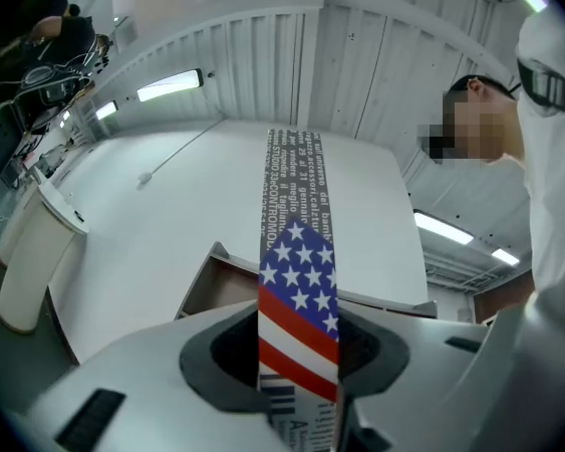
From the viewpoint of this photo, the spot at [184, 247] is 693 mm away.
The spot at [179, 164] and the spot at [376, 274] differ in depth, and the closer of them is the spot at [376, 274].
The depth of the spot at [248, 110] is 1520 mm.
